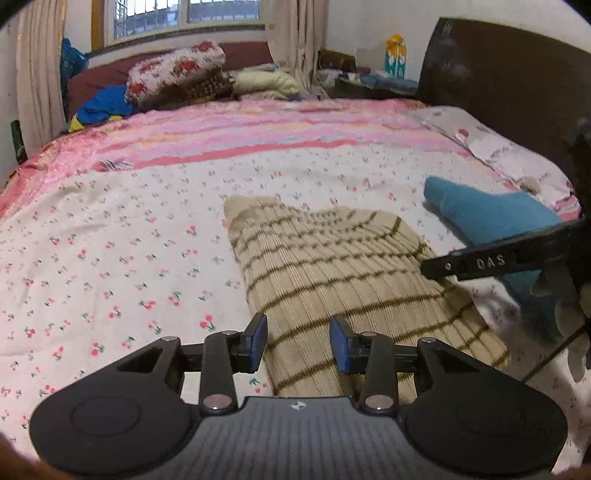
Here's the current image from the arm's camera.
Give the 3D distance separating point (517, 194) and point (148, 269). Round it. Approximately 59 cm.
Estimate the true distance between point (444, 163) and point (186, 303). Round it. Approximately 70 cm.
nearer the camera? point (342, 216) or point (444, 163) Point (342, 216).
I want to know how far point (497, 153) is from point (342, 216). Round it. Approximately 80 cm.
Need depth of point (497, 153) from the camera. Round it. Approximately 70 cm.
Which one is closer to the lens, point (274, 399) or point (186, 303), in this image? Point (274, 399).
